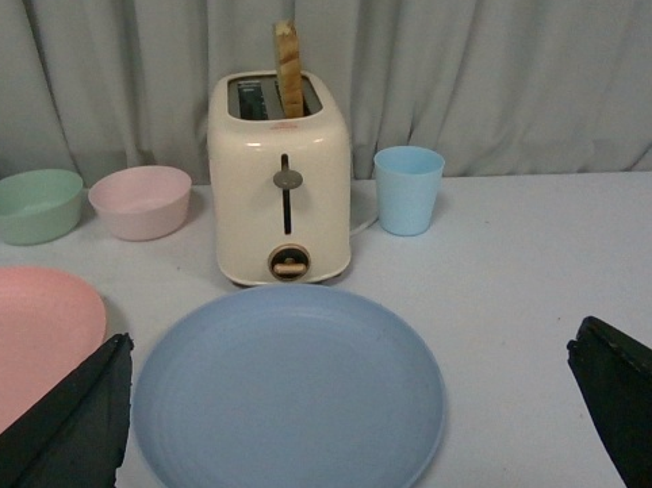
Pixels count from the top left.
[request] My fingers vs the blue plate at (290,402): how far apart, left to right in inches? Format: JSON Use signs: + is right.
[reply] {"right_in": -0.2}
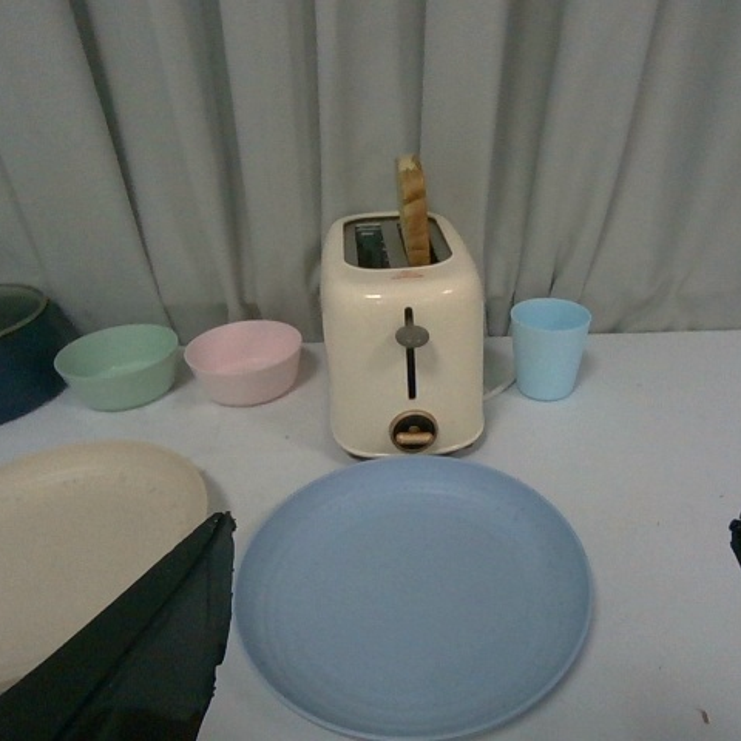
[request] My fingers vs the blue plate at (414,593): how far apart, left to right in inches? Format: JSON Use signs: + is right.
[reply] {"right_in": -0.2}
